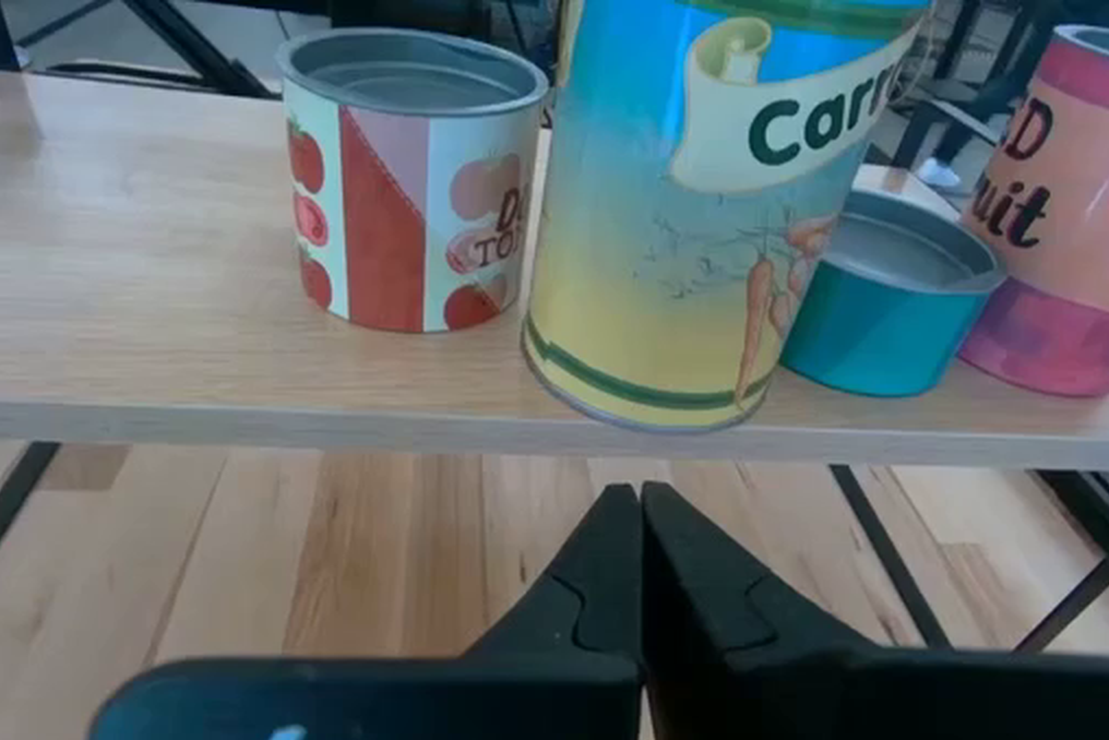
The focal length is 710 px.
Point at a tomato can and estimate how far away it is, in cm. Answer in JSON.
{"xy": [409, 180], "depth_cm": 15.2}
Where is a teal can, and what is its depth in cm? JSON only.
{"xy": [902, 295], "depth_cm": 17.2}
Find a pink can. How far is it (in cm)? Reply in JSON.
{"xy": [1107, 208], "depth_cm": 17.6}
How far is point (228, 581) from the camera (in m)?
0.28
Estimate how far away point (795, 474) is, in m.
0.37
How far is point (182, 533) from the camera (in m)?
0.30
